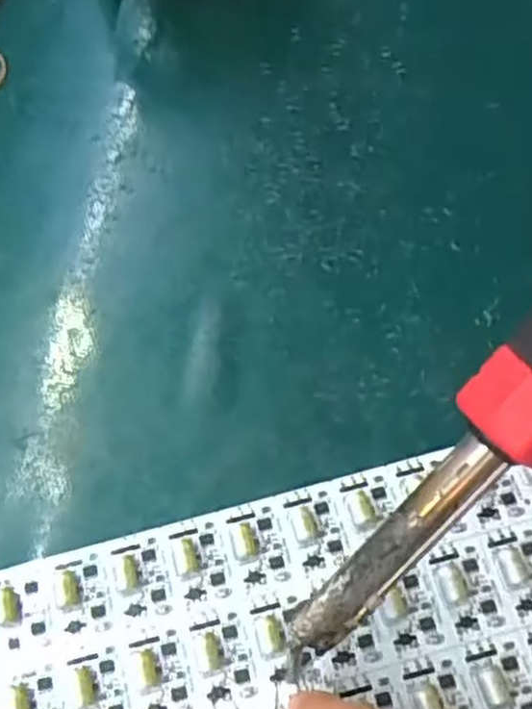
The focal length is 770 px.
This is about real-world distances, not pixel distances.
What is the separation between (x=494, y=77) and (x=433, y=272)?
0.12m

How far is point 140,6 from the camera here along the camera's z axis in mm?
435

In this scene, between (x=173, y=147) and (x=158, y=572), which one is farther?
(x=173, y=147)

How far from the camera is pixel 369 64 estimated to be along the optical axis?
0.40 meters

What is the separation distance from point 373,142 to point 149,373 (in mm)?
158

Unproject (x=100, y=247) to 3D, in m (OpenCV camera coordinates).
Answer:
(-0.076, -0.049, 0.353)

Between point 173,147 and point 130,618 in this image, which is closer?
point 130,618

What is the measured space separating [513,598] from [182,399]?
0.15m

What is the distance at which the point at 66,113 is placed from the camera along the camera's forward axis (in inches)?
15.41

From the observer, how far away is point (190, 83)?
1.291 ft

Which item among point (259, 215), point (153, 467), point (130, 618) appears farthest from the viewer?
point (259, 215)

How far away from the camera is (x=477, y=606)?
0.890 ft

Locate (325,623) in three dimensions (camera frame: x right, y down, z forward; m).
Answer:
(0.019, 0.084, 0.235)

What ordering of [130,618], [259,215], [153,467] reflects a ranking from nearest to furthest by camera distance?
[130,618] < [153,467] < [259,215]

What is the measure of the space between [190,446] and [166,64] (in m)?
0.21

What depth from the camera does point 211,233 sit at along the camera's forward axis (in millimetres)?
355

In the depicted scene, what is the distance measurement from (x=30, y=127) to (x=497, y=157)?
0.749 feet

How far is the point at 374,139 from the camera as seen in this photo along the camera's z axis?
1.237 ft

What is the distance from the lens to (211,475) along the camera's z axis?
0.983ft

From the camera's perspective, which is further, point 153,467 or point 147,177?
point 147,177

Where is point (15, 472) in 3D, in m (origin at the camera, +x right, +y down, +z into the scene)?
(-0.100, 0.047, 0.302)

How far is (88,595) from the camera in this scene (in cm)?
27.7

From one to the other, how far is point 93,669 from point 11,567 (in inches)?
2.01
